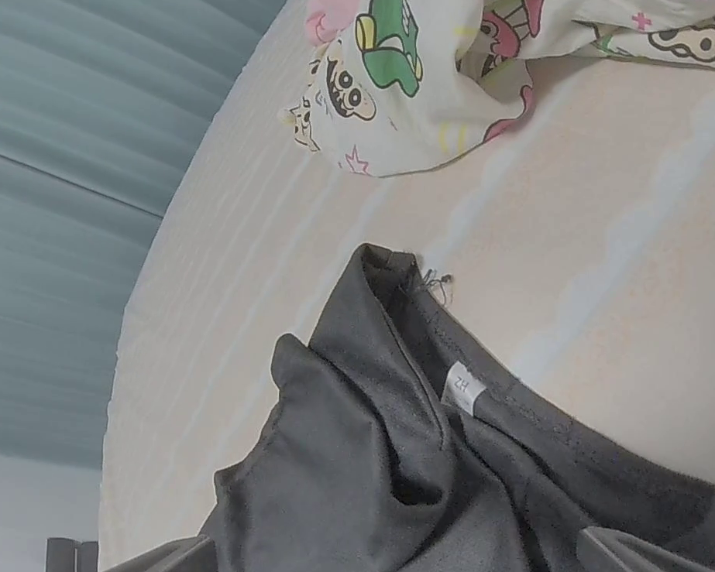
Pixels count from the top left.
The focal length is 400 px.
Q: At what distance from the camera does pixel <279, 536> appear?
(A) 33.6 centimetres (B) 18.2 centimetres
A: B
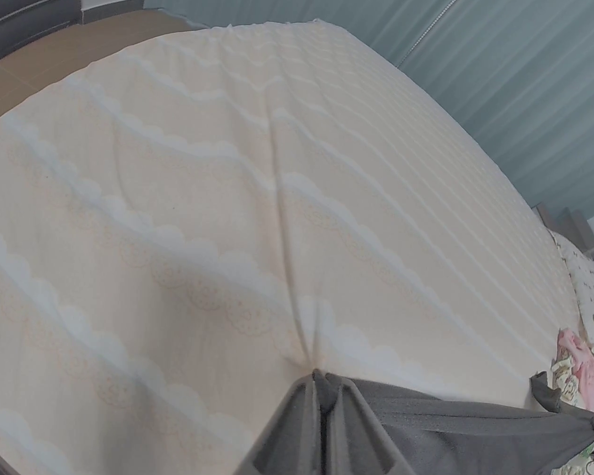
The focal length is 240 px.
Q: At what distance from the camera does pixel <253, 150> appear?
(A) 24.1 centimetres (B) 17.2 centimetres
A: A
